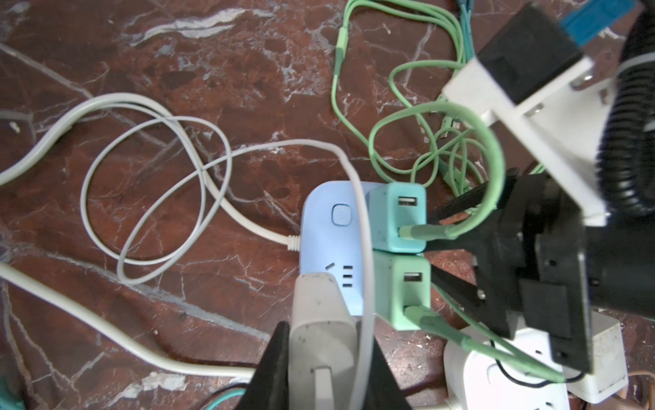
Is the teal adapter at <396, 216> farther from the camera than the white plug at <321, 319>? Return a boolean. True
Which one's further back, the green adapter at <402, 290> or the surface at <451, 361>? The surface at <451, 361>
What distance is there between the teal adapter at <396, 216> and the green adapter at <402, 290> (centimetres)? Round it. 4 centimetres
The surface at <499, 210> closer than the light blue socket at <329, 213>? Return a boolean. True
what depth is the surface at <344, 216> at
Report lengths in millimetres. 181 millimetres
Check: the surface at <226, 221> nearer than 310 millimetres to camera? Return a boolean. True
